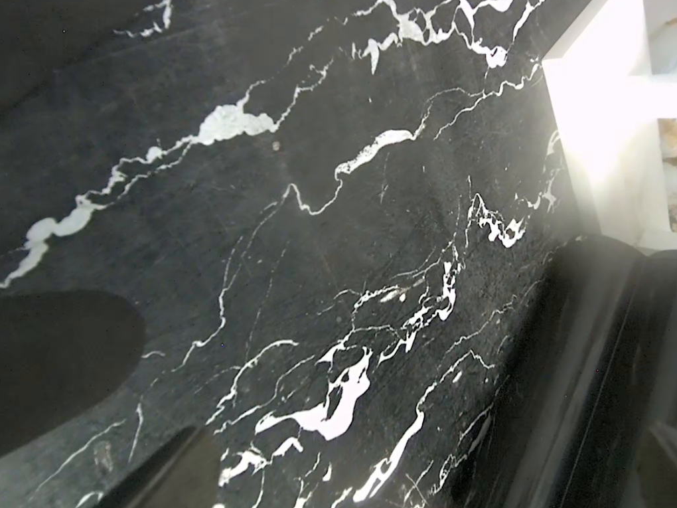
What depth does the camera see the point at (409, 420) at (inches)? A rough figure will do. About 10 in
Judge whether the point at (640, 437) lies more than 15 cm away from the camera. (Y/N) Y
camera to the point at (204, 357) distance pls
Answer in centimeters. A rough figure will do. About 18 cm
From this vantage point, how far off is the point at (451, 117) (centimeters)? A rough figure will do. About 23 cm
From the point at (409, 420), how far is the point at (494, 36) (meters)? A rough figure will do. About 0.21 m
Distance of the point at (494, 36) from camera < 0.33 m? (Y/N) Y
